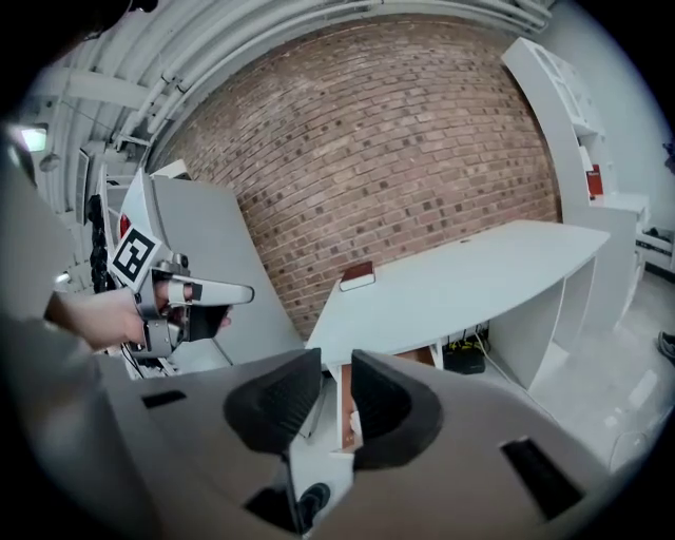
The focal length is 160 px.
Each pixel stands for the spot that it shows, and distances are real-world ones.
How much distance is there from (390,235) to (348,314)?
0.51m

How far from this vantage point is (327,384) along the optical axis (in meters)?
1.08

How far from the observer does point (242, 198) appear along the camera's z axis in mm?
863

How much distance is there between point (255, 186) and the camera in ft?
2.72

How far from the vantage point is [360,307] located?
20.89 inches

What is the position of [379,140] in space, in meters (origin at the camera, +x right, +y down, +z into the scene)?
(0.202, -0.674, 0.675)

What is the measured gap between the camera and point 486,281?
0.36 m

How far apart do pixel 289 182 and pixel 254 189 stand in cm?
23.9

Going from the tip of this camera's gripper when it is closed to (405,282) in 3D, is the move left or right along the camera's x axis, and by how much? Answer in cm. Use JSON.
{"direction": "right", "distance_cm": 25.5}

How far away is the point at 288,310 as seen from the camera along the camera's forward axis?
3.451 feet

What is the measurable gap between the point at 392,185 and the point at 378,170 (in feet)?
0.35

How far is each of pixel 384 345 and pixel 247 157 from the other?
1.19 metres

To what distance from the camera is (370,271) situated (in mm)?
690

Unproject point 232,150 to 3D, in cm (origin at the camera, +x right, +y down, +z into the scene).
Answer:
(-70.5, -79.0, 77.0)

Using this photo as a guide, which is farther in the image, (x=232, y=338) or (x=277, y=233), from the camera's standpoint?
(x=277, y=233)

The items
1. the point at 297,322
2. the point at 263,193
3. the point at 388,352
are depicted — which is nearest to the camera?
the point at 388,352

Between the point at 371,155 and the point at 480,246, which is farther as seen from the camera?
the point at 371,155

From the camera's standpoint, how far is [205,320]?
0.18m

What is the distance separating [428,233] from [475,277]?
0.44 meters

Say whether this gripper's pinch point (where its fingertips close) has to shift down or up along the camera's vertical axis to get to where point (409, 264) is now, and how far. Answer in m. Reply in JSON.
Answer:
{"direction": "up", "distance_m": 0.084}

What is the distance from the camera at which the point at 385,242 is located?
83.0cm

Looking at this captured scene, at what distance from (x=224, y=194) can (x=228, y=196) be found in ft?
0.10

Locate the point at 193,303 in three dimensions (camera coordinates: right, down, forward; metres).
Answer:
(-0.173, 0.038, 0.145)

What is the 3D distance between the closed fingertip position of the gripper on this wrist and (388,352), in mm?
263

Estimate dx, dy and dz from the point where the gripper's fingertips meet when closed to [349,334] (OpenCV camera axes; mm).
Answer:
(33, 122, 307)

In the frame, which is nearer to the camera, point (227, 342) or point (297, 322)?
point (227, 342)

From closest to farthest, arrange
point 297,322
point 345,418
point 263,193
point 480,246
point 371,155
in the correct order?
1. point 345,418
2. point 480,246
3. point 371,155
4. point 263,193
5. point 297,322
